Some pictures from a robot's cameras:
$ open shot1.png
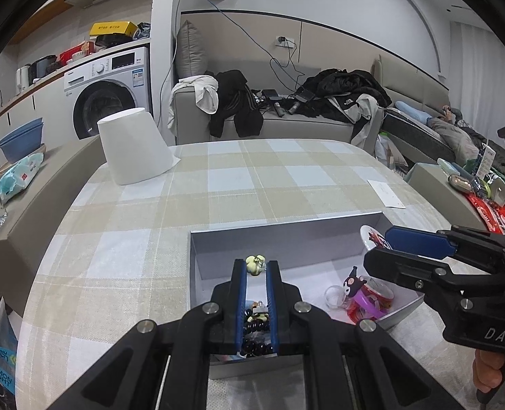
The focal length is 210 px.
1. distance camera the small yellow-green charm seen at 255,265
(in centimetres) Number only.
12.9
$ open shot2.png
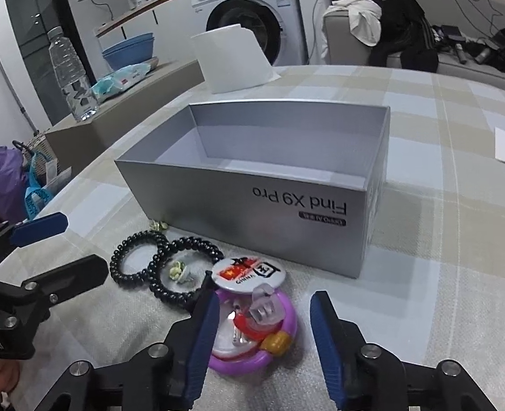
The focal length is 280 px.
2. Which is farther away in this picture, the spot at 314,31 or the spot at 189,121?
spot at 314,31
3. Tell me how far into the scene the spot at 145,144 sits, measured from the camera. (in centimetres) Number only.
21.6
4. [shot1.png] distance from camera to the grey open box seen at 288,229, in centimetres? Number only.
16.7
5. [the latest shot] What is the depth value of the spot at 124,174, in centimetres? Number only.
19.9
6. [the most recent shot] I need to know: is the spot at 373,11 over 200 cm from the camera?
No.
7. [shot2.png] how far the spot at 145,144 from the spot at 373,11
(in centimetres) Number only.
112.2
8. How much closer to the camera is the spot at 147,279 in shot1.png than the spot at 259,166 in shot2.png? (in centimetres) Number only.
6.8
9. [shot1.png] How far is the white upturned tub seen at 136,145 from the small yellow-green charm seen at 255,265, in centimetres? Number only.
29.4
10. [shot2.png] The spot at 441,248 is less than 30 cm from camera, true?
Yes.
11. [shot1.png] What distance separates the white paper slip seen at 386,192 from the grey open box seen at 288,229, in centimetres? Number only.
28.5
